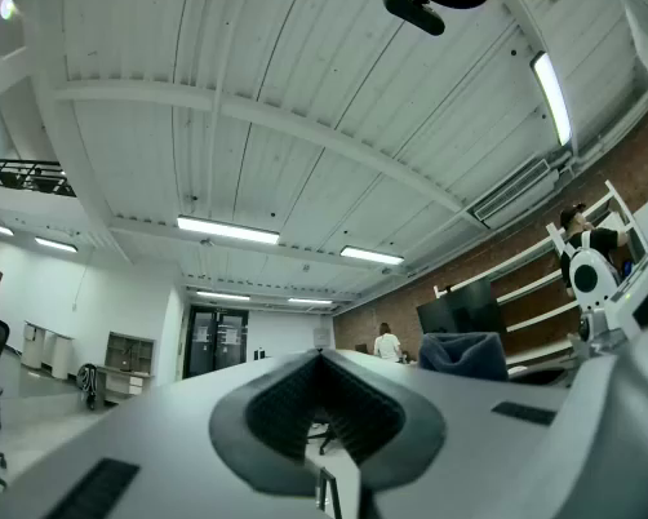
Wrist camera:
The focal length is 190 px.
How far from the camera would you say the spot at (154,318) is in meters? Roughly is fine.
It's about 2.7m away.

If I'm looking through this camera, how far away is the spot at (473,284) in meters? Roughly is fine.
2.3m from the camera.

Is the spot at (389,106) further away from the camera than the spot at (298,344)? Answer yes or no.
No.

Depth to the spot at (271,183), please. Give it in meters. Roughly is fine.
2.1m or so.

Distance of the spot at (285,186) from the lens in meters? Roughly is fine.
It's about 2.1m away.

